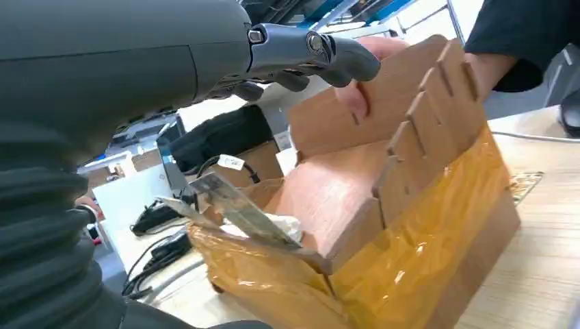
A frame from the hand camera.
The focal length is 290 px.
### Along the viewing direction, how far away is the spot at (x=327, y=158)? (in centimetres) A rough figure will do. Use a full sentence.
The camera sees the spot at (x=327, y=158) at a depth of 32 centimetres.

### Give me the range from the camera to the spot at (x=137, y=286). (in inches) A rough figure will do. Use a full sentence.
From the viewpoint of this photo, the spot at (x=137, y=286) is 16 inches away.

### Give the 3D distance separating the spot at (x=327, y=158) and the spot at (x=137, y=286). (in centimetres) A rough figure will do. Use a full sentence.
The estimated distance from the spot at (x=137, y=286) to the spot at (x=327, y=158) is 32 centimetres.

